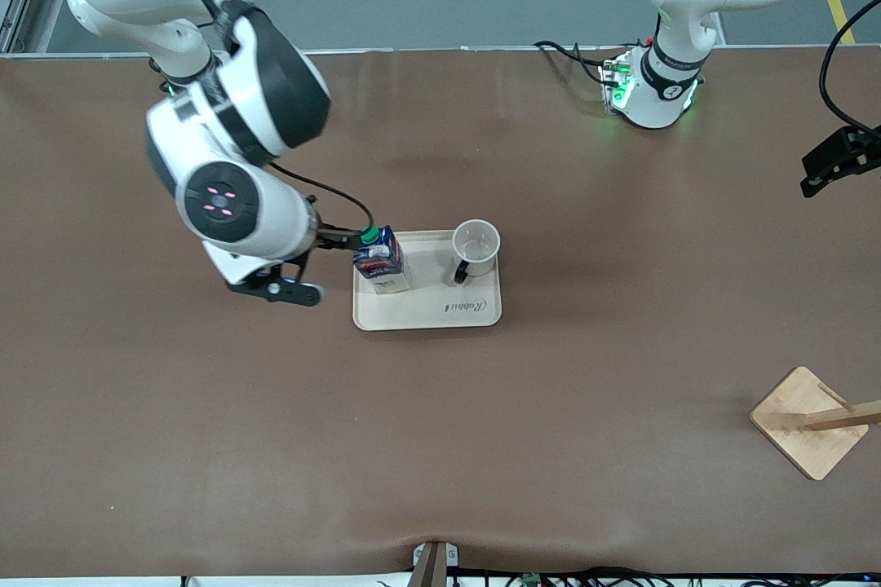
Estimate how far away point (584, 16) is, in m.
2.442
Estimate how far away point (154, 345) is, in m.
1.107
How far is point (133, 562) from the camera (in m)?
0.962
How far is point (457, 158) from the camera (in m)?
1.238
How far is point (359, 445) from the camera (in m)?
1.025
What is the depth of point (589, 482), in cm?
99.5
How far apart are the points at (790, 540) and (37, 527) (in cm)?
135.8
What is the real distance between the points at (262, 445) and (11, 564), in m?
0.471
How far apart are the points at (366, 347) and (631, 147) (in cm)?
76.3
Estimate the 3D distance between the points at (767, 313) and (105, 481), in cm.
134.1
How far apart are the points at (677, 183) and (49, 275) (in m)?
1.396
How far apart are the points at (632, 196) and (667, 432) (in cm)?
51.5
